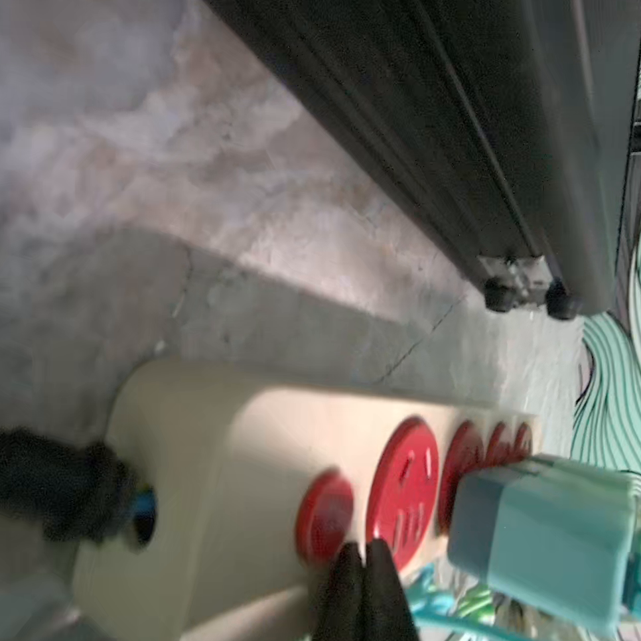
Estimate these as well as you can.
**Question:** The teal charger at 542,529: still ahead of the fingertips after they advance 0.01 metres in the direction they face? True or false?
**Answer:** True

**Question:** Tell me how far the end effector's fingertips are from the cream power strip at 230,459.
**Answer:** 4.4 centimetres

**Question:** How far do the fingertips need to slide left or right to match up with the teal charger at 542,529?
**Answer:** 4.9 centimetres right

